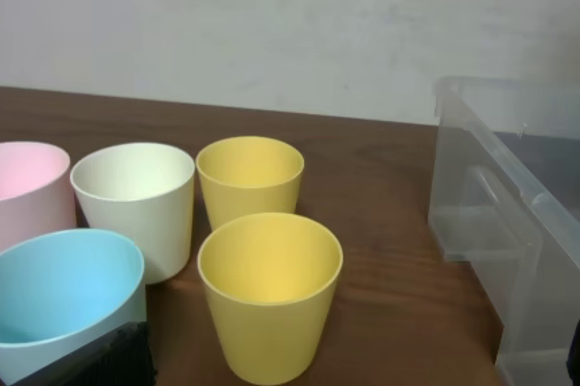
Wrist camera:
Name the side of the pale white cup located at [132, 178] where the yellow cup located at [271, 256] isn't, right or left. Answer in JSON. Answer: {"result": "left"}
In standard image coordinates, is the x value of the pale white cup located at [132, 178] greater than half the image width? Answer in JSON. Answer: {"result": "no"}
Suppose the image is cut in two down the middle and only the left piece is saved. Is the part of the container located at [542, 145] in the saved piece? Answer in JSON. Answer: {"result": "no"}
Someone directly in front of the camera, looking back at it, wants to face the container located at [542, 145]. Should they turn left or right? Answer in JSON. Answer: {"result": "left"}
